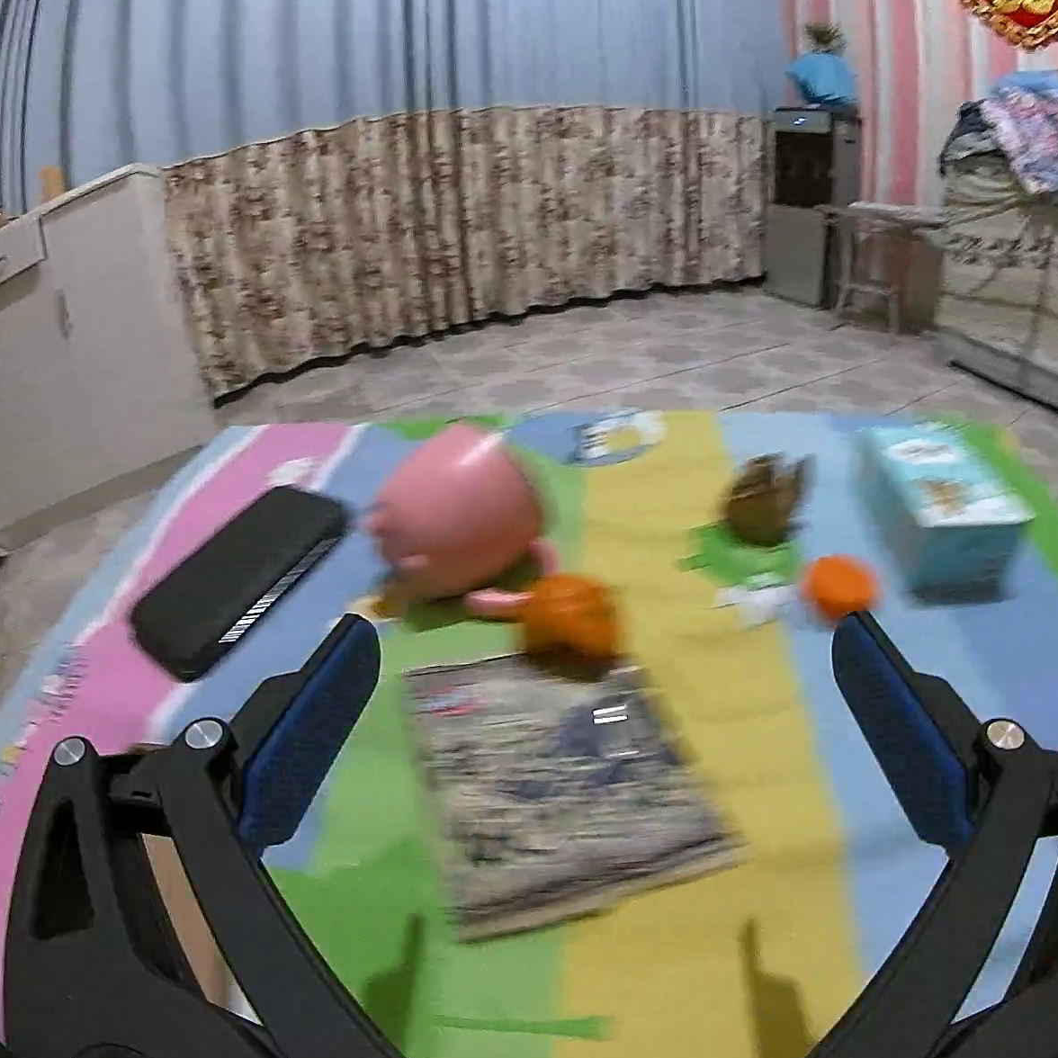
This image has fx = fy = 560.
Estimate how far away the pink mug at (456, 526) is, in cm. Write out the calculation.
Actual span ≈ 7.2 cm
Opposite edges: (407, 456), (493, 578)
Span in pixels = sqrt((493 - 407)^2 + (578 - 456)^2) = 149 px
Distance from the camera = focal length * actual span / span in pixels = 560 * 7.2 / 149 = 27.1 cm
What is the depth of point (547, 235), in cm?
229.1
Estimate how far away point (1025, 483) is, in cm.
33.7
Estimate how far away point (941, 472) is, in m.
0.27
